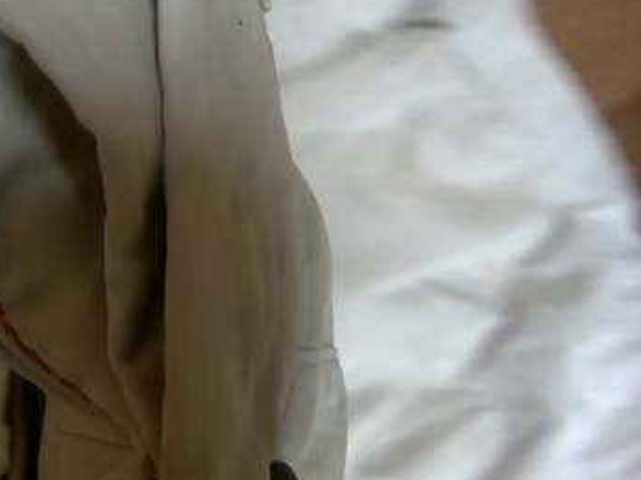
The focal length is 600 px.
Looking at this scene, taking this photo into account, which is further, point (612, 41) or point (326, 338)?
point (612, 41)

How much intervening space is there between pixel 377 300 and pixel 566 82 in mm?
135

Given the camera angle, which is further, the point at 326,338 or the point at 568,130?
the point at 568,130

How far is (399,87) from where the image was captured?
11.52 inches

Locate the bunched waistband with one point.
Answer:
(189, 220)

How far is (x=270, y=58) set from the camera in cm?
25.9

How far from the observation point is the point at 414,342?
0.301 meters

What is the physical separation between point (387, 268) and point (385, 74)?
3.56 inches

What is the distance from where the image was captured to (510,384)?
311mm

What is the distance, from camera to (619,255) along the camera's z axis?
0.317 m

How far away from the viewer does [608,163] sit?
0.312 m

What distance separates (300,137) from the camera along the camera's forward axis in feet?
0.934

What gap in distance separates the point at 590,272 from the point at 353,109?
14.1cm

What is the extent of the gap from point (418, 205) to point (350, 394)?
3.81 inches

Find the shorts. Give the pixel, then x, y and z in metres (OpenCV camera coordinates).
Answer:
[486,294], at (0.079, 0.027, 0.306)

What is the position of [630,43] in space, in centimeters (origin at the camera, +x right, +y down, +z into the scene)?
(14.3, -9.2, 31.1)

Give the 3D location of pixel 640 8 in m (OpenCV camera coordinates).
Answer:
(0.147, -0.107, 0.311)

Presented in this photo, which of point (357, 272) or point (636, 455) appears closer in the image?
point (357, 272)

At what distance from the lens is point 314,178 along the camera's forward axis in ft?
0.943
